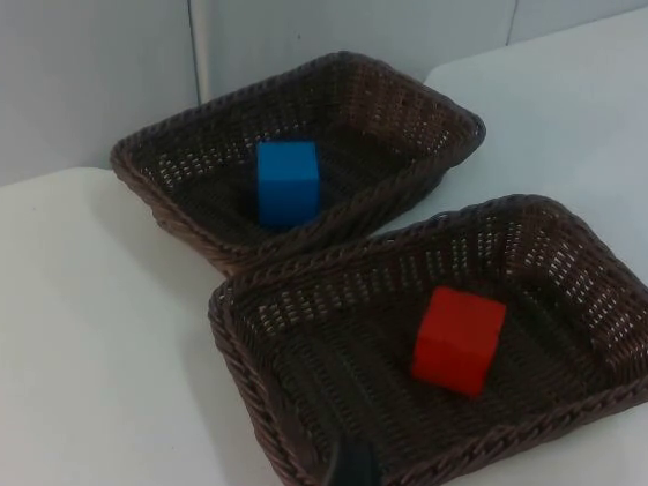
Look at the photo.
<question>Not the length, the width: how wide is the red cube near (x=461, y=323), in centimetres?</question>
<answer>My estimate is 5.0 cm.</answer>
